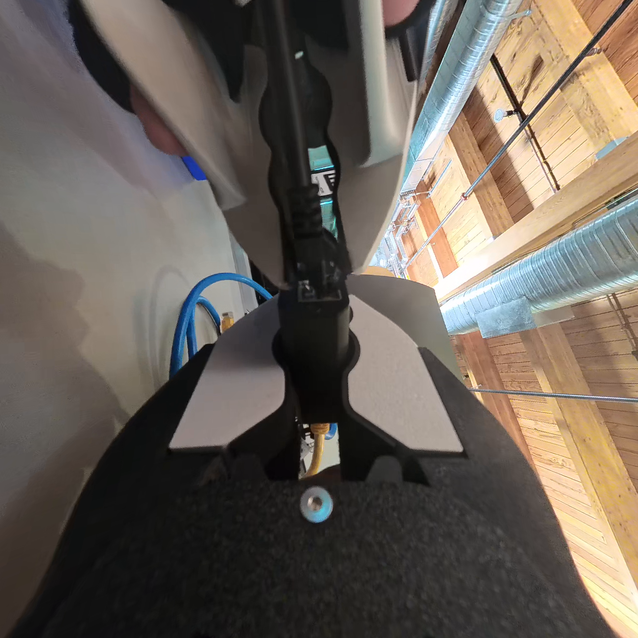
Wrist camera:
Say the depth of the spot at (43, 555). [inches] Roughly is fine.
About 3 inches from the camera.

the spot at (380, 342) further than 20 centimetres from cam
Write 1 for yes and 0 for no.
0

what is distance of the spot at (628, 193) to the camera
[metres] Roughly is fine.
1.78 metres, roughly.

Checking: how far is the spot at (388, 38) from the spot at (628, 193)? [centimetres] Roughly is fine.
Roughly 276 centimetres in a straight line.

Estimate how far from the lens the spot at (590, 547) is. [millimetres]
3126 millimetres from the camera.

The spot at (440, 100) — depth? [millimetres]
2960 millimetres or so.

